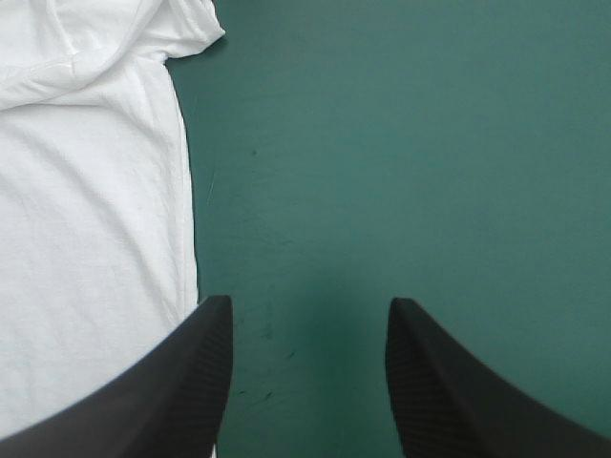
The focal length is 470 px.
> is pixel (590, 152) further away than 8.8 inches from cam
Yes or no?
Yes
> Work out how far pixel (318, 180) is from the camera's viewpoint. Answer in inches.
~14.4 inches
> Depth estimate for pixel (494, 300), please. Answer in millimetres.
~343 millimetres
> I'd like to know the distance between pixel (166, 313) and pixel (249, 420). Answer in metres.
~0.097 metres
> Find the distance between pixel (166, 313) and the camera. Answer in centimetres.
~34.8 centimetres
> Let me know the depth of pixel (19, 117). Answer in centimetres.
~38.7 centimetres
